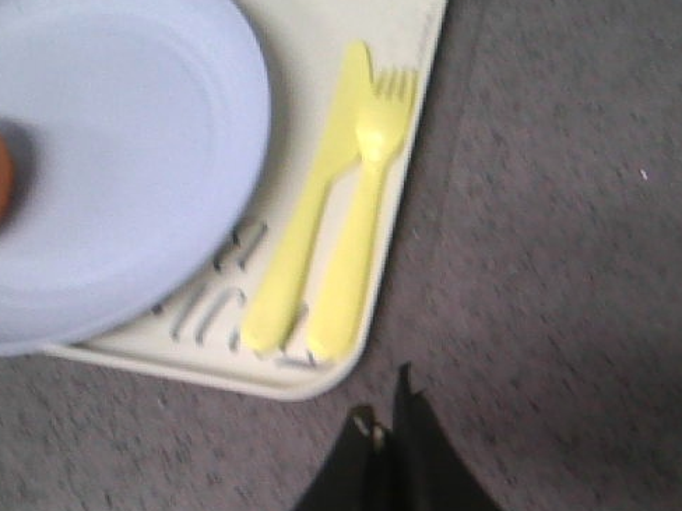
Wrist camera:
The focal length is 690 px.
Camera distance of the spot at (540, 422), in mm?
296
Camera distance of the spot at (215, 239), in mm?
326
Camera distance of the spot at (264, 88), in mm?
352
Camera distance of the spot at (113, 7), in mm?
390
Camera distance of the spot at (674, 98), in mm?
330
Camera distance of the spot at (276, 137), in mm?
352
